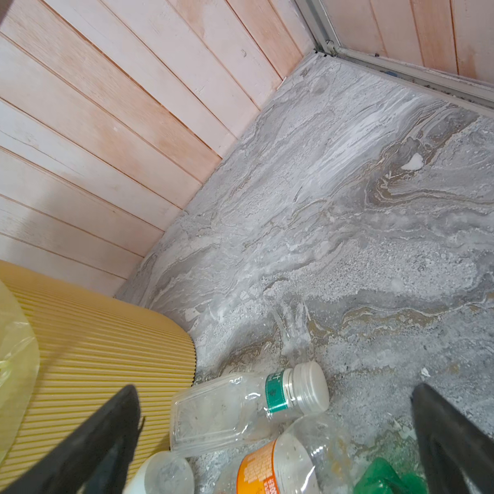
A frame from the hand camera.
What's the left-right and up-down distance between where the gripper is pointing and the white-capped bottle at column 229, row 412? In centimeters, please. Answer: left: 4.8 centimetres / down: 16.3 centimetres
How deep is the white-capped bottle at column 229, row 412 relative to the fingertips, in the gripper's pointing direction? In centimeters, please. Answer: 10.4 centimetres
